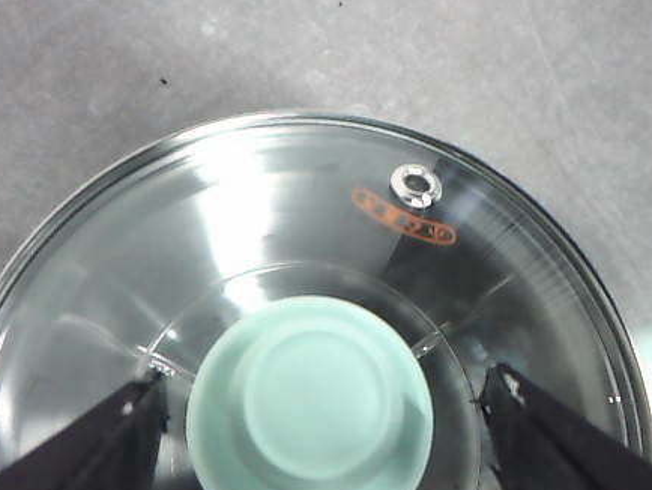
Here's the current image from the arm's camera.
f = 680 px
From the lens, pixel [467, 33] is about 366mm away.
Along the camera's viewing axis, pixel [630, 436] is 156mm out.
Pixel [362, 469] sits 118mm from the camera.
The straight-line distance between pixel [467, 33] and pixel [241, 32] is 122mm.
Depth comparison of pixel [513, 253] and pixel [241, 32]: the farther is pixel [241, 32].
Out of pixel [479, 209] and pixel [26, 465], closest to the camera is pixel [26, 465].
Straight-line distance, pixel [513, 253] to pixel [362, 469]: 77mm.
